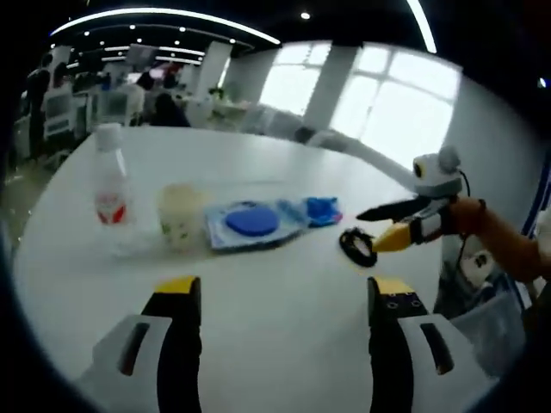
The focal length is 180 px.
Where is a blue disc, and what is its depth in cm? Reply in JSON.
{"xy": [256, 221], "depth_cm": 34.6}
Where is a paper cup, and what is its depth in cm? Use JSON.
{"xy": [181, 201], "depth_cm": 22.4}
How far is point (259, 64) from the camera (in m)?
3.865
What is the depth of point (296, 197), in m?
0.519
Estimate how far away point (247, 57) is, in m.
4.252
